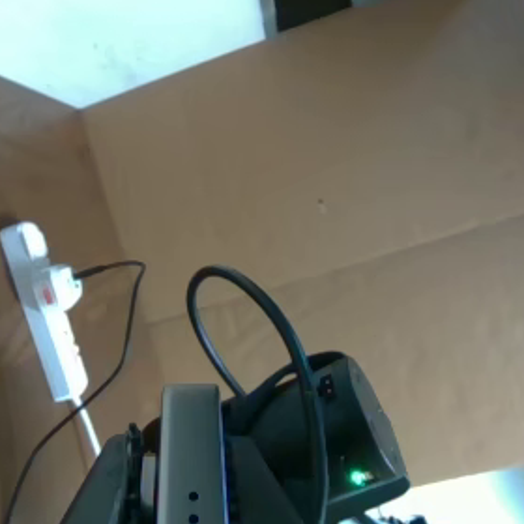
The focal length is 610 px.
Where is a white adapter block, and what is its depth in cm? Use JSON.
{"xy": [49, 285], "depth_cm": 67.7}
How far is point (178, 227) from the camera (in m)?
1.107
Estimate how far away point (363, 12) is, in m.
1.022
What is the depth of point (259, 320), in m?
1.098
